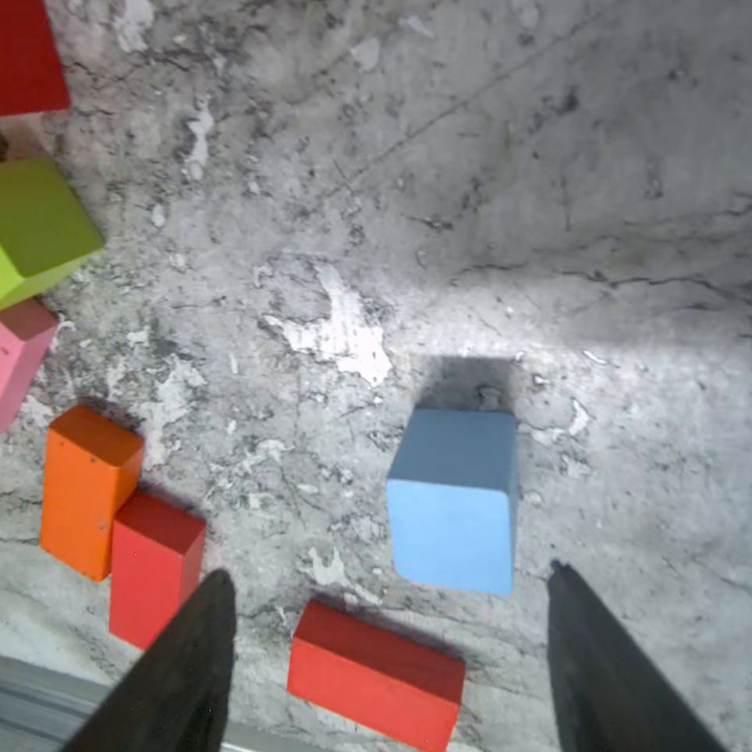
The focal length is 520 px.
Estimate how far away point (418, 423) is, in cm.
14.5
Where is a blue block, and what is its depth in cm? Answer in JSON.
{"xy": [450, 487], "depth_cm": 12.2}
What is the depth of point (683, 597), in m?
0.15
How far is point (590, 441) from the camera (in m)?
0.14
